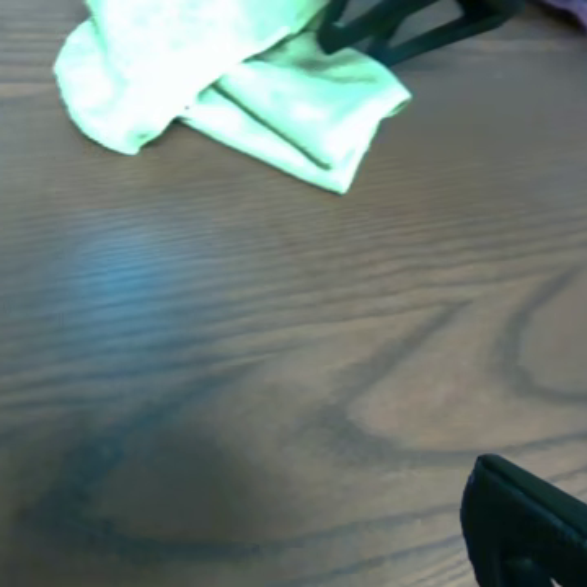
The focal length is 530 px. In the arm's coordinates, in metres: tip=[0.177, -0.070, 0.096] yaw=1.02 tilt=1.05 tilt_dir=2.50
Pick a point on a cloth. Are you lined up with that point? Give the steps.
Cloth: pixel (217, 64)
Going straight down, the gripper lands at: (161, 558)
Gap right in the image ≈ 0.013 m
Gap up in the image ≈ 0.245 m
Image right, in the arm's axes = (cos(yaw), sin(yaw)) = (cos(1.02), sin(1.02)) = (0.523, 0.852)
Image up, in the arm's axes = (-sin(yaw), cos(yaw)) = (-0.852, 0.523)
Move = gap right × image right + gap up × image up = 0.013 × (0.523, 0.852) + 0.245 × (-0.852, 0.523) = (-0.202, 0.139) m
Goal = tip + move = (0.177, -0.070) + (-0.202, 0.139) = (-0.025, 0.069) m
Length of the move = √((-0.202)² + 0.139²) = 0.245 m
Lined up (within 0.02 m)? 0.245 ≥ 0.02, so no
